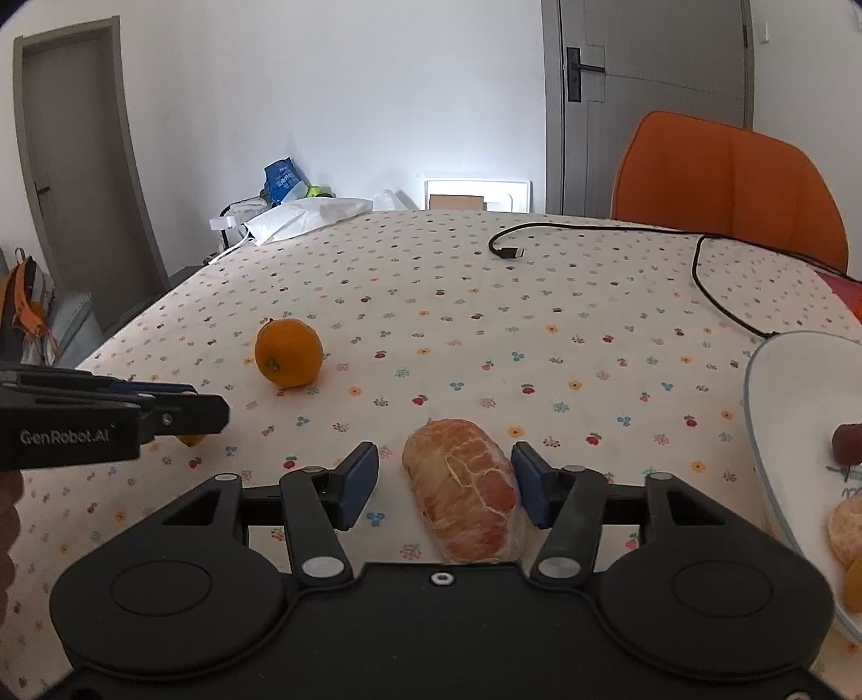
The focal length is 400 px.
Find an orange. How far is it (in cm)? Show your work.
Pixel: (289, 353)
Edge pixels: (289, 318), (289, 389)
Size in the image = 389 − 318 = 71 px
Physical size ≈ 3.9 cm
Depth = focal length × physical size / size in the image = 400 × 3.9 / 71 = 22.0 cm
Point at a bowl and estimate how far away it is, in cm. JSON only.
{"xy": [781, 431], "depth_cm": 14.2}
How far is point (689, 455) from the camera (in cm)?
16.0
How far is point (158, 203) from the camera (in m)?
2.089
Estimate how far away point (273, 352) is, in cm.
20.4
